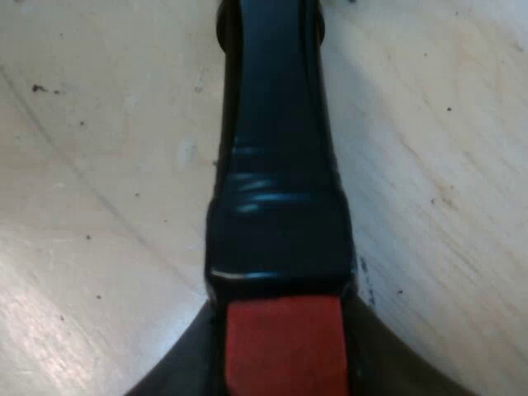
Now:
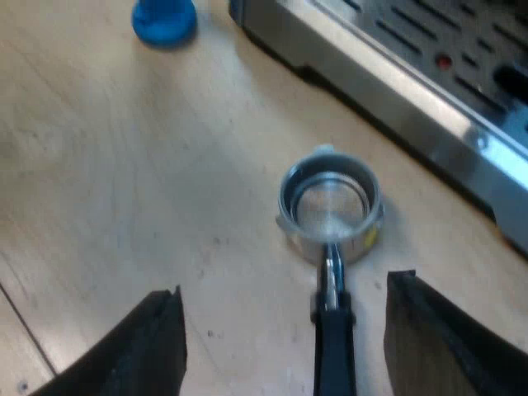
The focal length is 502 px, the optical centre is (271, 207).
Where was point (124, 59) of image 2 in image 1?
out of view
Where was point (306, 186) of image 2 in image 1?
out of view
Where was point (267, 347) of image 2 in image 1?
[150, 120]
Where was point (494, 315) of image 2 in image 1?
out of view
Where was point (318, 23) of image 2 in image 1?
out of view
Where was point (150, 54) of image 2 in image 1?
out of view
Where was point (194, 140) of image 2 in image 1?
out of view
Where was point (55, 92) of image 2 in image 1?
out of view
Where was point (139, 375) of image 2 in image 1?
on the gripper
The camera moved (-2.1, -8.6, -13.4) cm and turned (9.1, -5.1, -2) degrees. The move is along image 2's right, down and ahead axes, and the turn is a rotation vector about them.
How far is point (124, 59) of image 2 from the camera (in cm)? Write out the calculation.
Same point in image 1: out of view, so can't triangulate
Depth by eye ≈ 39.6 cm
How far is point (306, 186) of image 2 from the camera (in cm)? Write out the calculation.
Same point in image 1: out of view, so can't triangulate
Depth by eye ≈ 31.9 cm
